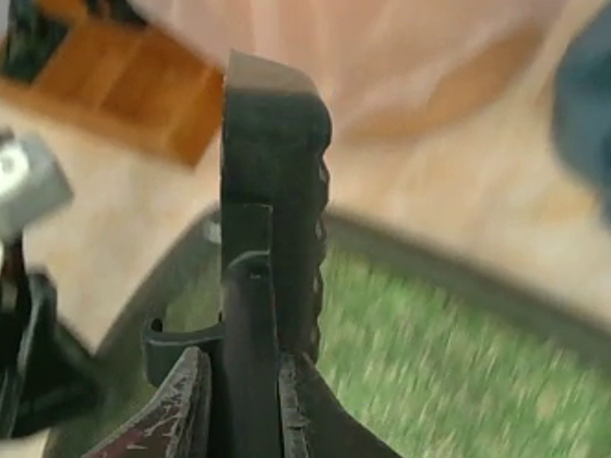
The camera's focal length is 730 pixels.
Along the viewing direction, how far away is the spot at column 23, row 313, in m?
~0.350 m
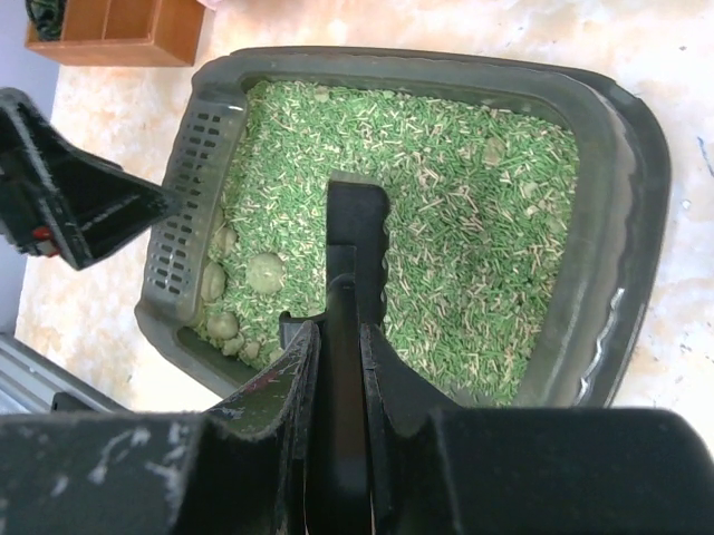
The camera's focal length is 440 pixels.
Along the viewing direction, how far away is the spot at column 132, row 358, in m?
~0.484 m
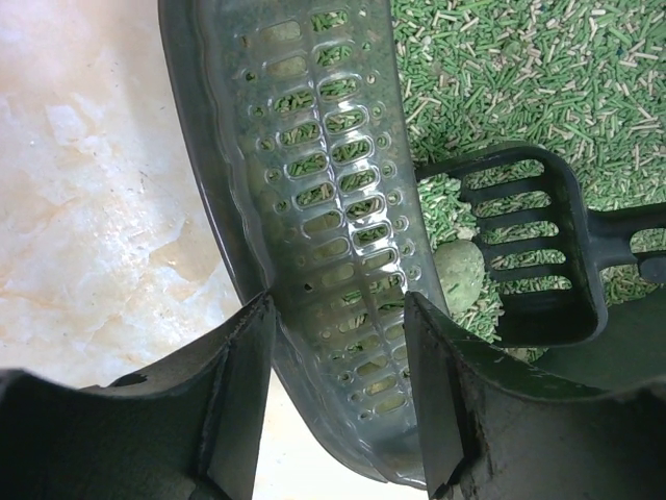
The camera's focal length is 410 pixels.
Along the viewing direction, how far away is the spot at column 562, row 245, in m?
~0.170 m
